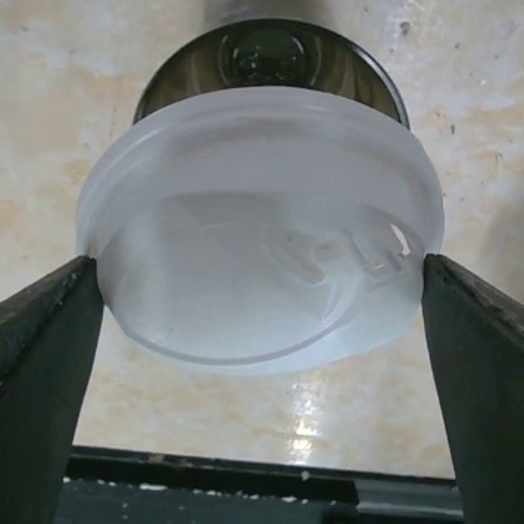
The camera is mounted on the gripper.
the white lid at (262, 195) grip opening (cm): 8.1
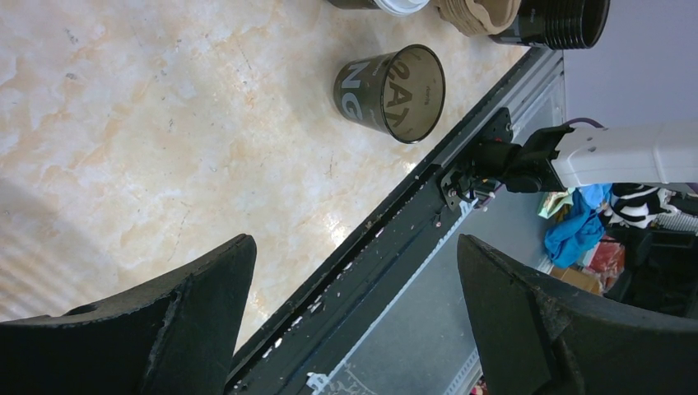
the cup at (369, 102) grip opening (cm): 10.8
